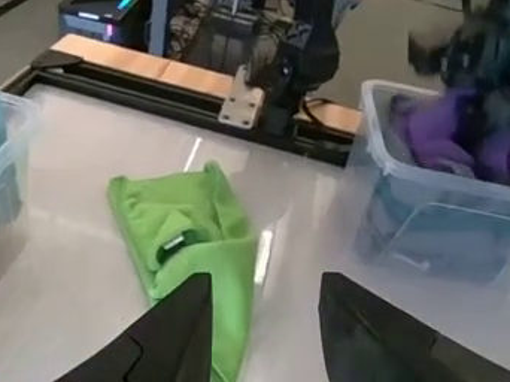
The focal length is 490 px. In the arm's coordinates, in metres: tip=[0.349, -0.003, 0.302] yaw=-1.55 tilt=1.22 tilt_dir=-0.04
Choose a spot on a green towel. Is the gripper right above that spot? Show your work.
Green towel: at (187, 245)
Spot straight below the gripper: below the image
Gap right in the image: about -0.011 m
Gap up in the image: about 0.274 m
Image right, in the arm's axes = (cos(yaw), sin(yaw)) = (cos(-1.55), sin(-1.55)) = (0.021, -1.000)
Image up, in the arm's axes = (-sin(yaw), cos(yaw)) = (1.000, 0.021)
Move = gap right * image right + gap up * image up = -0.011 * (0.021, -1.000) + 0.274 * (1.000, 0.021) = (0.274, 0.017) m
New position = tip + move = (0.349, -0.003) + (0.274, 0.017) = (0.623, 0.014) m
Distance to move = sqrt(0.274^2 + 0.017^2) = 0.275 m
Lined up (within 0.02 m)? 0.275 >= 0.02, so no
